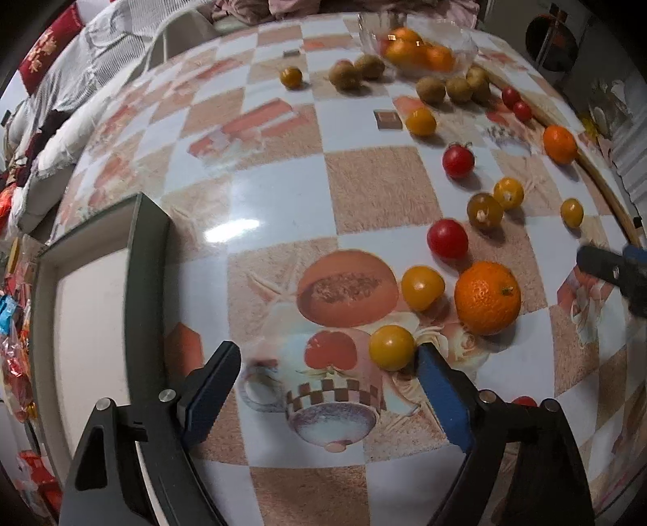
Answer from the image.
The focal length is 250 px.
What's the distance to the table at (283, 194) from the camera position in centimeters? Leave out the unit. 14.8
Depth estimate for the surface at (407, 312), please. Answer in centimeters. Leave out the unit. 12.3
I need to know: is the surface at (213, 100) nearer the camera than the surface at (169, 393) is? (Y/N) N
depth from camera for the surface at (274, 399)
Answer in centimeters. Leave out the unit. 11.7
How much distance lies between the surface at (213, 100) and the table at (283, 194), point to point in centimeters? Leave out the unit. 16.3
